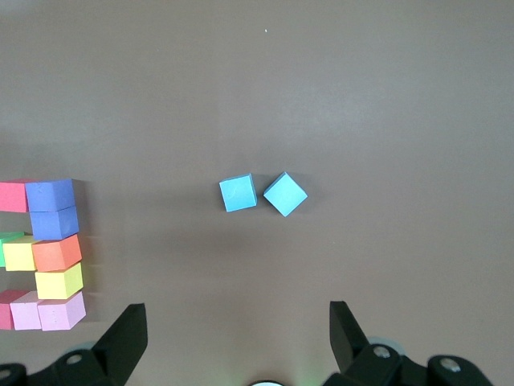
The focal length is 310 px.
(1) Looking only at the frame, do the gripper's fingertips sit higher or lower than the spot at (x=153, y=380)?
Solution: higher
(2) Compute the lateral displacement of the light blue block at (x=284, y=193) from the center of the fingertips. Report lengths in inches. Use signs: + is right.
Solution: +2.5
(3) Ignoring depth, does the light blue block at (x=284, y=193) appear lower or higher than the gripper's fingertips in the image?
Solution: higher
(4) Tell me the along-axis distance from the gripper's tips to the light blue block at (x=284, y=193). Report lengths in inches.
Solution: 17.4
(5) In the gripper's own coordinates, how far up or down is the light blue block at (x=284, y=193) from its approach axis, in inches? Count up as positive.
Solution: +0.4
